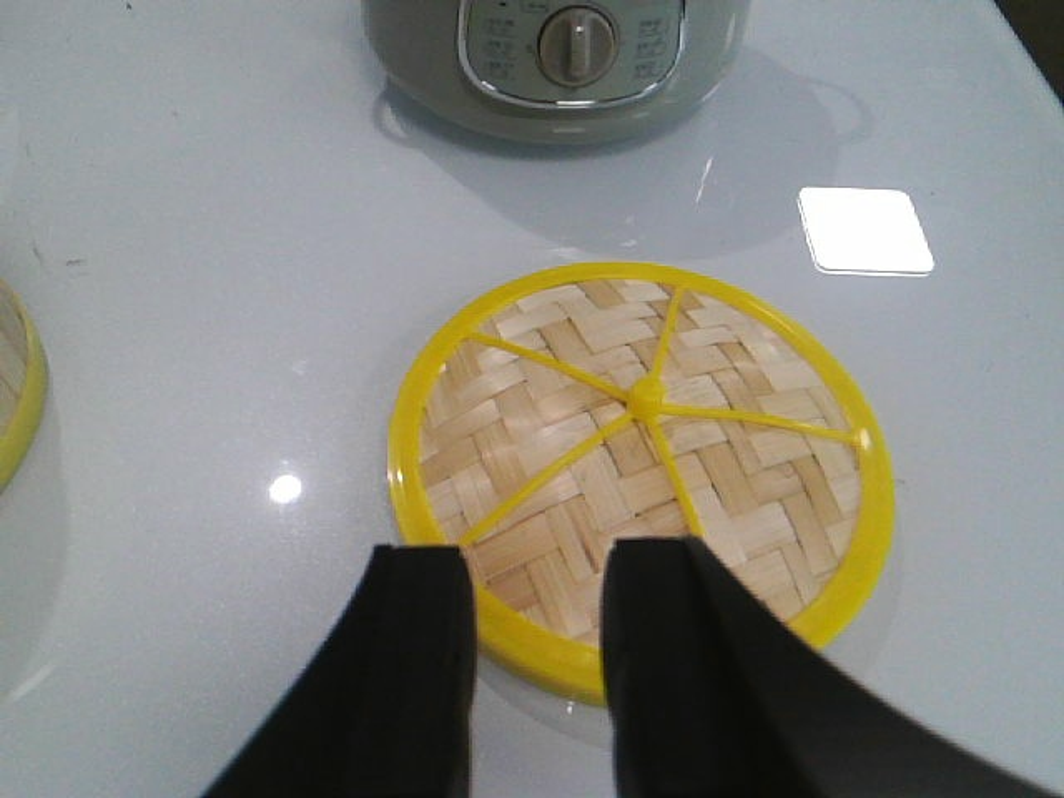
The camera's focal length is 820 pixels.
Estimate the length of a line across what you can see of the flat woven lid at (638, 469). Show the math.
Actual size ≈ 21.6 cm
Edges: (402, 531), (870, 410)
Apparent size = sqrt((870 - 402)^2 + (531 - 410)^2) = 483 px
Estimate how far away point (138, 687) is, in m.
0.307
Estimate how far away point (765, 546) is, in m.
0.323
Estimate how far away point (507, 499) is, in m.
0.329
